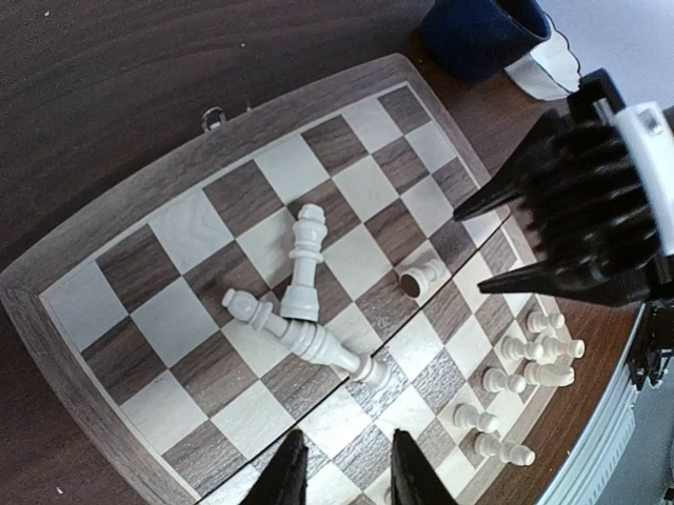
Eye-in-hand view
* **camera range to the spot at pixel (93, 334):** 12.8 centimetres.
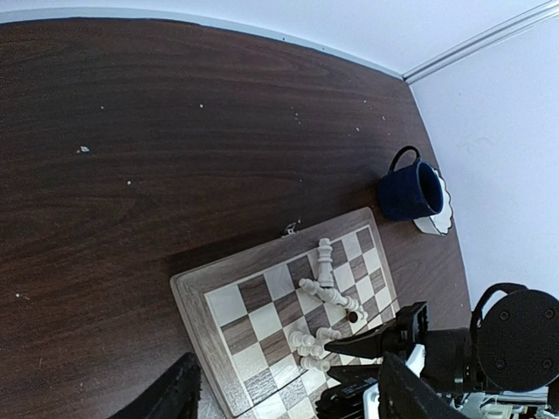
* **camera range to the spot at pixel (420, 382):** 7.0 centimetres.
